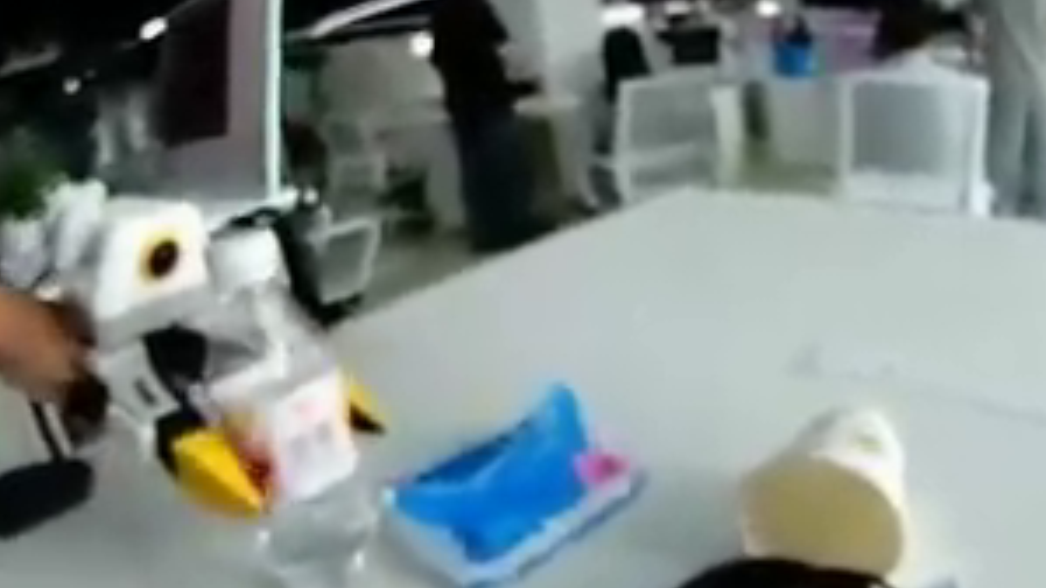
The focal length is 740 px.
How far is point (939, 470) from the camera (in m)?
0.357
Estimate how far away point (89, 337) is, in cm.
34.2
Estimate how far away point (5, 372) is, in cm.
34.9
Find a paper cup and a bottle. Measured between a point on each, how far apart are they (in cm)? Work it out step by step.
Paper cup: at (823, 505), depth: about 28.0 cm
Bottle: at (288, 404), depth: about 30.2 cm
Gap across the image: about 22.4 cm
Depth gap = 30.2 - 28.0 = 2.2 cm
Total distance = sqrt(gap across the image^2 + depth gap^2) = sqrt(22.4^2 + 2.2^2) = 22.5 cm
